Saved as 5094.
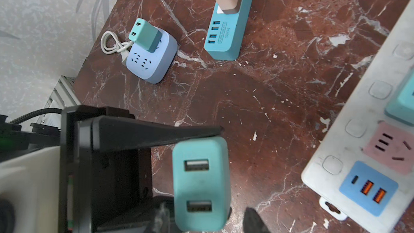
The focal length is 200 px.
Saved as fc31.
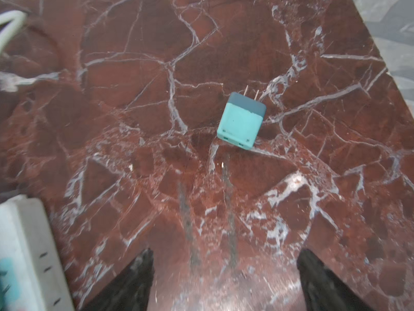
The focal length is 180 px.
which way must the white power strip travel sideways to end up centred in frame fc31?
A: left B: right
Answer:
B: right
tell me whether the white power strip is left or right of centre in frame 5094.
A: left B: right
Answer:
B: right
